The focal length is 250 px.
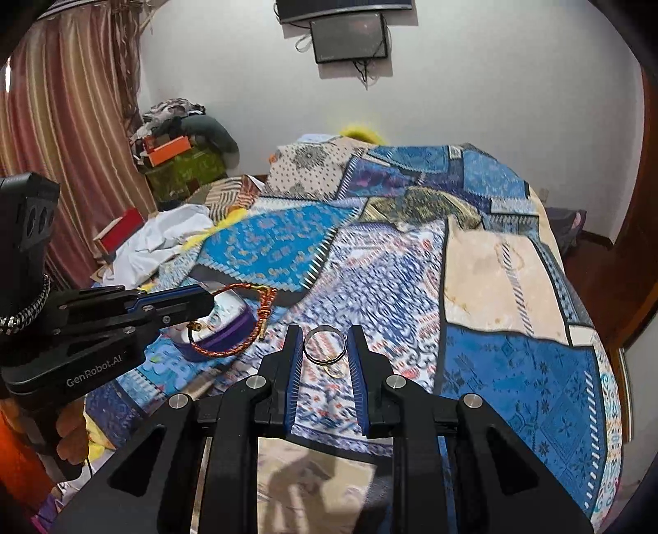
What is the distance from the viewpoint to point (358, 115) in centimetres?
127.0

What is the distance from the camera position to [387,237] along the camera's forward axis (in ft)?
1.143

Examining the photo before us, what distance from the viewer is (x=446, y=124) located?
1.128 m

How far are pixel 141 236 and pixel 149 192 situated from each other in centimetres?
104.9

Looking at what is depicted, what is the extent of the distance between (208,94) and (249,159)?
62.3cm

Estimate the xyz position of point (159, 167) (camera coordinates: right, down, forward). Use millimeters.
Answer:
(-1072, -696, 1347)

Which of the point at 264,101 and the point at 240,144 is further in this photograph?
the point at 240,144

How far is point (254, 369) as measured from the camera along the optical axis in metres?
0.206

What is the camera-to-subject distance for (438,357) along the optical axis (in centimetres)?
18.5

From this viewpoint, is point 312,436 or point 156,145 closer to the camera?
point 312,436

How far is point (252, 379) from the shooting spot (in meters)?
0.079

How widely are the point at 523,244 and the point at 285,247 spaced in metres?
0.377

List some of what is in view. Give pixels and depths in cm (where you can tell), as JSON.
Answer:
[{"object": "silver ring", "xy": [326, 345]}, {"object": "box", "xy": [230, 325], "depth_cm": 25.4}]

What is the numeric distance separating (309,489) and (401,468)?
107 millimetres

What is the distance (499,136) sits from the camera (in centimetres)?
103.2

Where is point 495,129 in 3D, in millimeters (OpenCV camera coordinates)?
(995, -807, 1014)

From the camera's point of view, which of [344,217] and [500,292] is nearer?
[500,292]

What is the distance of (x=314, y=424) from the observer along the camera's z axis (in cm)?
15.5
